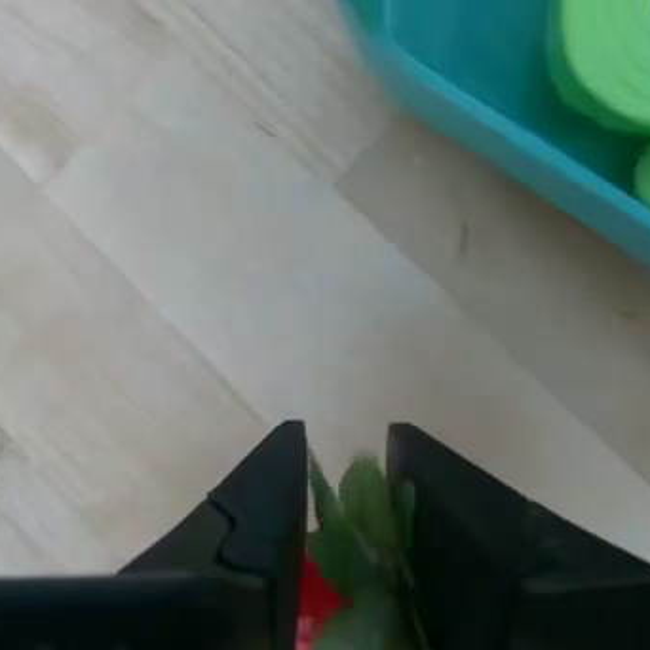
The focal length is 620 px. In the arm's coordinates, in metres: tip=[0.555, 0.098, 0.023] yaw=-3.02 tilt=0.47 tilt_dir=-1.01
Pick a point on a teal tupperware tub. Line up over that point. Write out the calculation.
Teal tupperware tub: at (455, 54)
Where the gripper would land: (366, 446)
Gap right in the image ≈ 0.020 m
Gap up in the image ≈ 0.080 m
Image right, in the arm's axes = (cos(yaw), sin(yaw)) = (cos(-3.02), sin(-3.02)) = (-0.993, -0.121)
Image up, in the arm's axes = (-sin(yaw), cos(yaw)) = (0.121, -0.993)
Move = gap right * image right + gap up * image up = 0.020 * (-0.993, -0.121) + 0.080 * (0.121, -0.993) = (-0.010, -0.082) m
Target = tip + move = (0.555, 0.098) + (-0.010, -0.082) = (0.545, 0.016) m
Length of the move = sqrt((-0.010)^2 + (-0.082)^2) = 0.083 m
Lined up before the move (within 0.02 m)? 0.083 >= 0.02, so no
